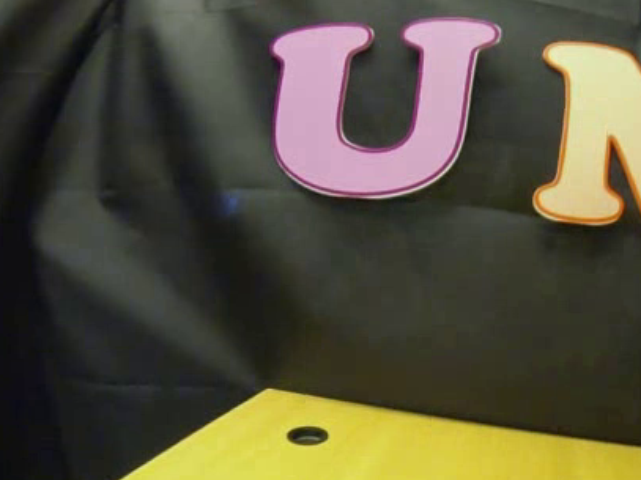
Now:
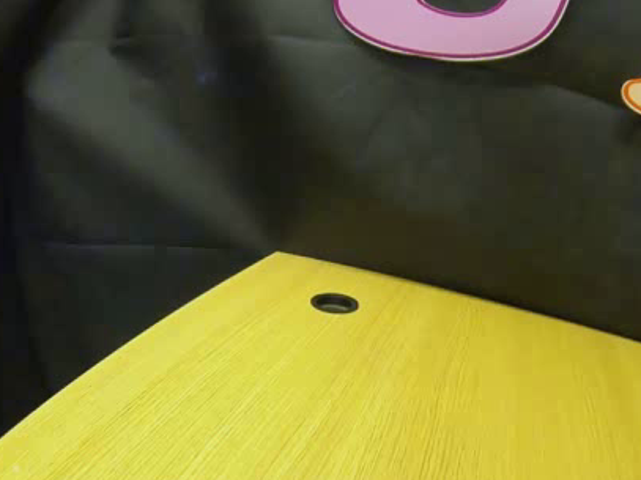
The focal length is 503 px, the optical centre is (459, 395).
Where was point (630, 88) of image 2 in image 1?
[541, 196]
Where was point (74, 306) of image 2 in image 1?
[100, 436]
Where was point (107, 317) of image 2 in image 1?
[129, 446]
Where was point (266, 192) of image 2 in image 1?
[250, 334]
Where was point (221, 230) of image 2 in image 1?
[218, 370]
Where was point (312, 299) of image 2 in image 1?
[289, 433]
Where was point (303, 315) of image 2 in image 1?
[278, 447]
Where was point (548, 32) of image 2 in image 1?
[455, 155]
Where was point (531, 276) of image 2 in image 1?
[488, 391]
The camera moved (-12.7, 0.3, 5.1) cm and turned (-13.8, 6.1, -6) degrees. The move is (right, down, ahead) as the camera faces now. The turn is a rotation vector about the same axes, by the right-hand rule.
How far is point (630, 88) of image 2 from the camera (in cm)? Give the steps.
Same point in image 1: (541, 196)
Lens distortion: too large to triangulate
Depth by eye ≈ 50.6 cm
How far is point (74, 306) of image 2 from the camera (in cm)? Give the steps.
Same point in image 1: (100, 436)
Lens distortion: too large to triangulate
Depth by eye ≈ 69.6 cm
